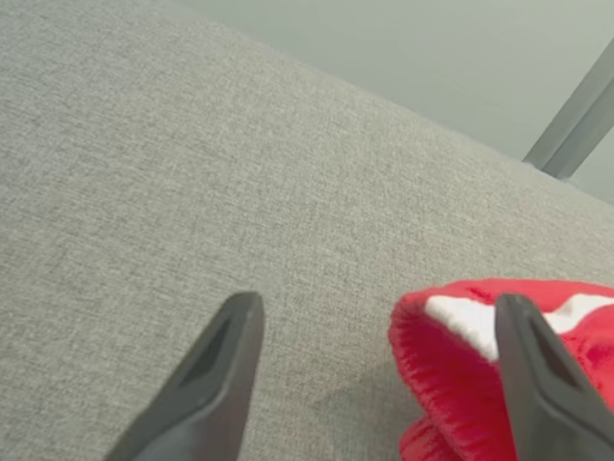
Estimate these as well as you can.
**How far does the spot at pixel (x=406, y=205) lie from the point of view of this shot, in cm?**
It's roughly 26.4 cm from the lens.

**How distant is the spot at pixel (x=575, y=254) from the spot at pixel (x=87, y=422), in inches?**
Around 9.8 in.

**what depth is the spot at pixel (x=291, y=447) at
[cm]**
15.6 cm from the camera.

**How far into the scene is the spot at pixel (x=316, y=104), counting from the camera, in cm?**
31.3 cm.

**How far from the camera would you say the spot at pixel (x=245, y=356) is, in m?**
The depth is 0.093 m.

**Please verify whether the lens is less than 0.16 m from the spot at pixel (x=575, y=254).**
no

